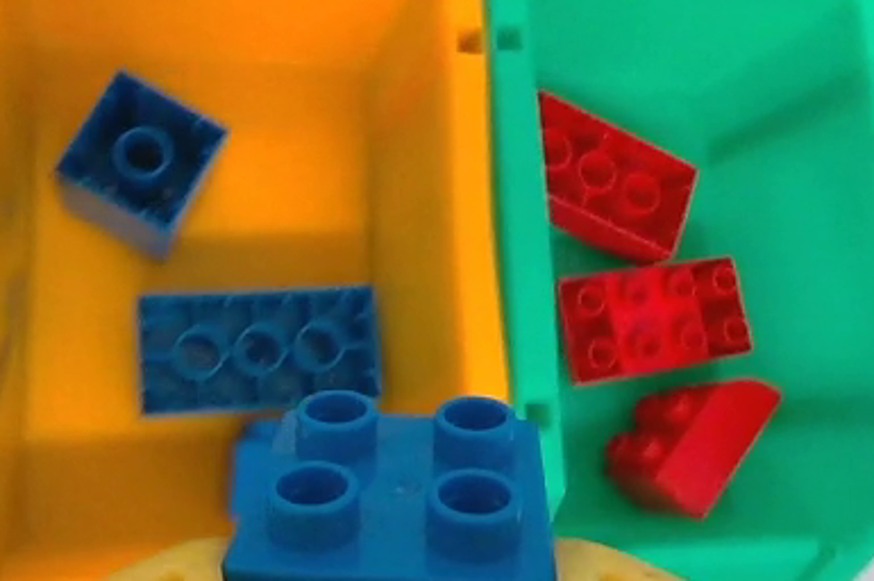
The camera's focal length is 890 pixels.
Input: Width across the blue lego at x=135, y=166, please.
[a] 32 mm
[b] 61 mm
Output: a
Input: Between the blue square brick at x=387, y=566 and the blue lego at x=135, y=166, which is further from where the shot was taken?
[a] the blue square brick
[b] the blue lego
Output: b
